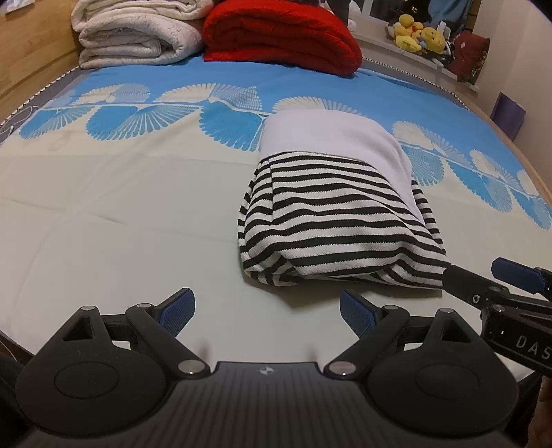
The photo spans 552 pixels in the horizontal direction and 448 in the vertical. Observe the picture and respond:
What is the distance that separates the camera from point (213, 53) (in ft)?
2.450

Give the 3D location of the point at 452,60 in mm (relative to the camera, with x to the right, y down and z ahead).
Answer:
(1162, -1076, 1029)

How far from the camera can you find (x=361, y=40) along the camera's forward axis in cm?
104.1

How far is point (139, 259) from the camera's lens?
10.59 inches

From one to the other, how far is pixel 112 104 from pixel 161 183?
38.4cm

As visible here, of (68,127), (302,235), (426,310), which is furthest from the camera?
(68,127)

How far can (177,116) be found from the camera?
475 millimetres

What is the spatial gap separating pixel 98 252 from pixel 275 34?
2.725 ft

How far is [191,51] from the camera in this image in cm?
72.8

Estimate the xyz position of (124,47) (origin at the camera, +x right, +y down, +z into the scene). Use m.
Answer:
(-0.554, -0.700, 0.670)

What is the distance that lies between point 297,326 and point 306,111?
11.72 inches

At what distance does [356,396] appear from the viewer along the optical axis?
0.158ft

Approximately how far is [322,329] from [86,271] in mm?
278

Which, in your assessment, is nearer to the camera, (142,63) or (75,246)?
(75,246)

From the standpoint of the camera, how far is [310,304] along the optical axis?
10.28 inches

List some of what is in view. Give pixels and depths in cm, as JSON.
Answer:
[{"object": "folded garment", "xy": [338, 214], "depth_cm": 23.6}, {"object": "bed", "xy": [120, 224], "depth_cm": 29.5}]

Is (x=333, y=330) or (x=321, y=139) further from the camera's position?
(x=321, y=139)

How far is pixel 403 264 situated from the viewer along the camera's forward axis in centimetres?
24.6
